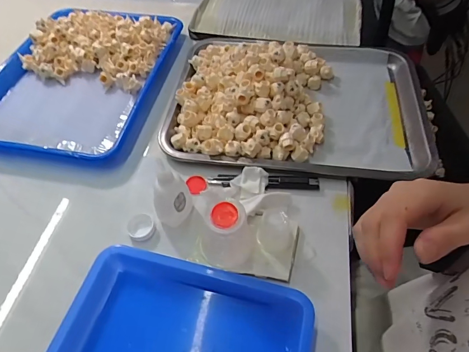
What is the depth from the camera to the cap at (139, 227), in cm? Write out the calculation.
Edge pixels: (126, 227), (155, 227)
Actual size across the view ≈ 3.2 cm
Apparent size = 155 - 126 = 29 px
Focal length ≈ 350 px
Depth = focal length * actual size / apparent size = 350 * 3.2 / 29 = 38.6 cm
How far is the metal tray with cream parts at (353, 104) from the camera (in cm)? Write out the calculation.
Edge pixels: (159, 130), (435, 144)
Actual size across the view ≈ 39.0 cm
Apparent size = sqrt((435 - 159)^2 + (144 - 130)^2) = 276 px
Depth = focal length * actual size / apparent size = 350 * 39.0 / 276 = 49.5 cm
